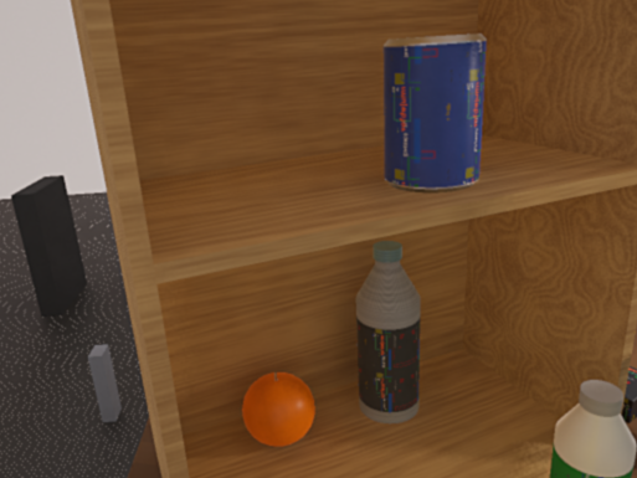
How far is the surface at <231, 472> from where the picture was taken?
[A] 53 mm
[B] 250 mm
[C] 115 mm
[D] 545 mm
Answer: [D] 545 mm
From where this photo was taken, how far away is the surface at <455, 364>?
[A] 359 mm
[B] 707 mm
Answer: [B] 707 mm
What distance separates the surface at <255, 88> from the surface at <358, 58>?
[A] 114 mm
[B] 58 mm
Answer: [A] 114 mm
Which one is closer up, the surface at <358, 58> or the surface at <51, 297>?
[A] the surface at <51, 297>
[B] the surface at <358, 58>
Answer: [B] the surface at <358, 58>
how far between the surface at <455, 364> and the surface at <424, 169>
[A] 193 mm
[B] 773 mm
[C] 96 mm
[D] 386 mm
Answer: [D] 386 mm
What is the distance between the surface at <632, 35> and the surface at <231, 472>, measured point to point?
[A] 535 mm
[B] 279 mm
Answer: [A] 535 mm
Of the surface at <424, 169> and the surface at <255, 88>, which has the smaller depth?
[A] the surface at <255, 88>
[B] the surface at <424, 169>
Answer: [B] the surface at <424, 169>
